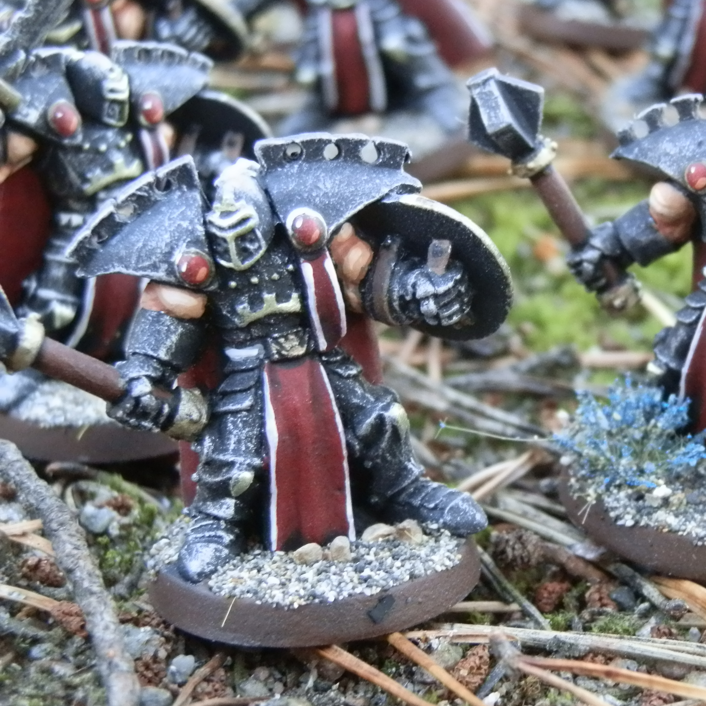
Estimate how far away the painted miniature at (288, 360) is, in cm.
13.9
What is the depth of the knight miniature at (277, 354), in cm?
13.9
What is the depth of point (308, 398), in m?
0.126
